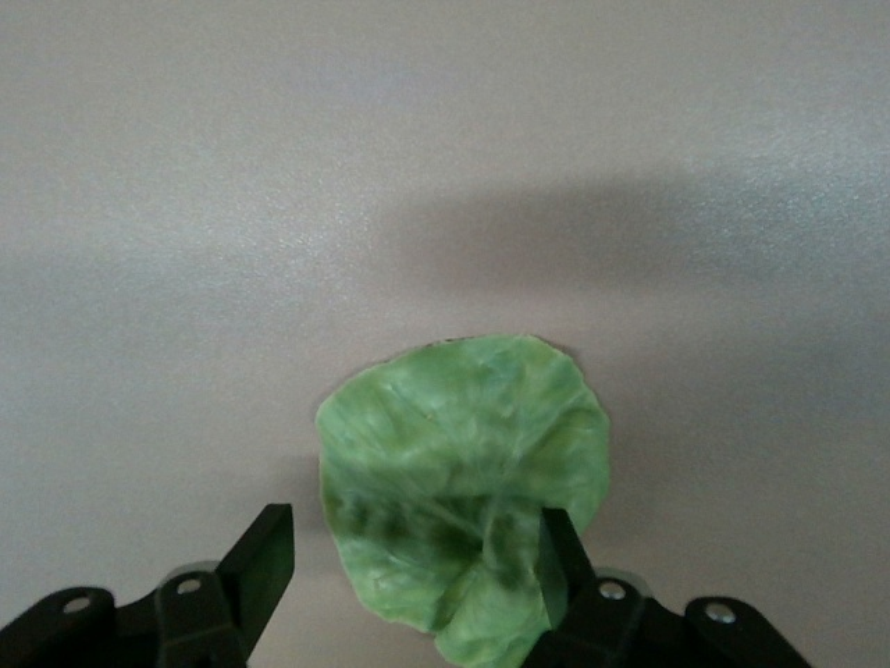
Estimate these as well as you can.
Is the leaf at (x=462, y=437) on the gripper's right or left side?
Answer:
Right.
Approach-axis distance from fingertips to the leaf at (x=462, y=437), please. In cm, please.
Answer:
0.5 centimetres.
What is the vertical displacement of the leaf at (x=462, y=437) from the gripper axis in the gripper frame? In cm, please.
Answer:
3.2 centimetres up.
